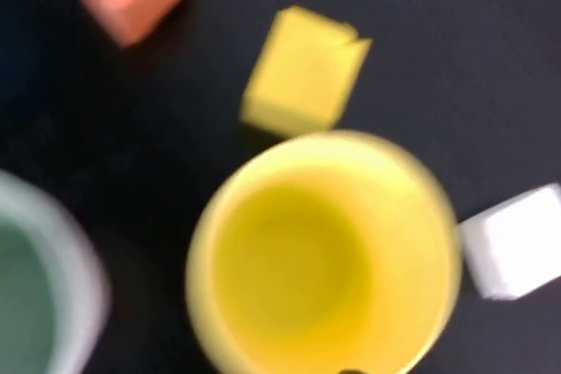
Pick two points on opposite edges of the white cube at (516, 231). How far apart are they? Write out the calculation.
Physical size: about 3.7 cm
Opposite edges: (505, 202), (538, 286)
Size in pixels = sqrt((538 - 505)^2 + (286 - 202)^2) = 90 px
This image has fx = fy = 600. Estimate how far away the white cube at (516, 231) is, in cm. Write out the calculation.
Distance = focal length * physical size / size in pixels = 600 * 3.7 / 90 = 24.7 cm
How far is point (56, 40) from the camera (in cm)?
25.6
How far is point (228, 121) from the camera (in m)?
0.257
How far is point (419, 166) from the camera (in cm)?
25.7
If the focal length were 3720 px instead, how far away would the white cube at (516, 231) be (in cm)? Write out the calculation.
Distance = focal length * physical size / size in pixels = 3720 * 3.7 / 90 = 152.9 cm
